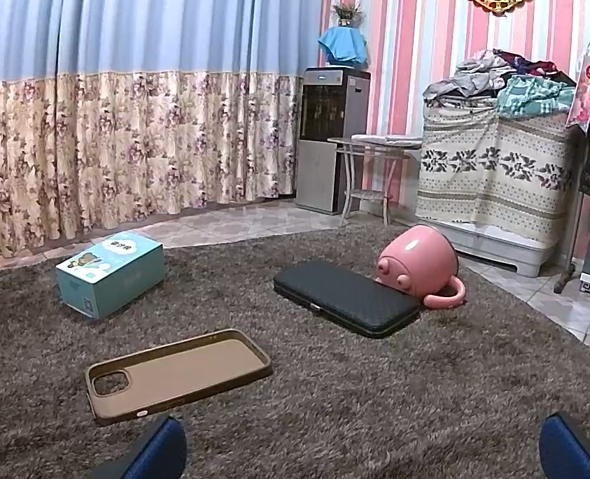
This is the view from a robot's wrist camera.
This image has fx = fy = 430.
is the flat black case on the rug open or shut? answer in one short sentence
The black case is shut.
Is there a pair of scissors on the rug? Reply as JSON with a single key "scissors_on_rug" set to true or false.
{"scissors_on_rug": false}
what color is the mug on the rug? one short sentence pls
The mug is pink.
How far off is the tipped pink mug seen at (420, 277) from whoever took this picture in m? Number only.
0.44
